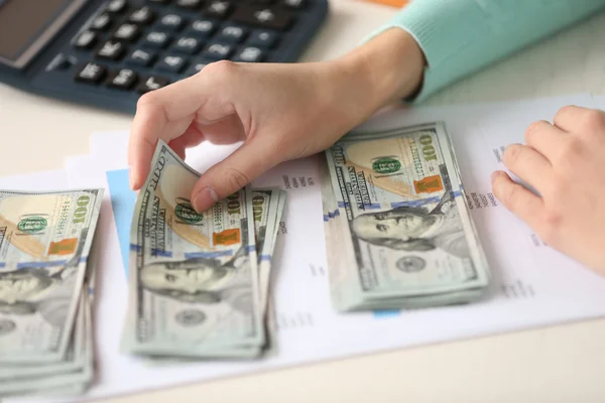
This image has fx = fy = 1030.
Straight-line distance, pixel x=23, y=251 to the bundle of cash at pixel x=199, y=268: 10.0 cm.
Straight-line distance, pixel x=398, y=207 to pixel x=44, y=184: 21.1 cm.
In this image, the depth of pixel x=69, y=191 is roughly 60.2 cm.
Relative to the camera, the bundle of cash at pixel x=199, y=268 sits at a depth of 55.0 cm.
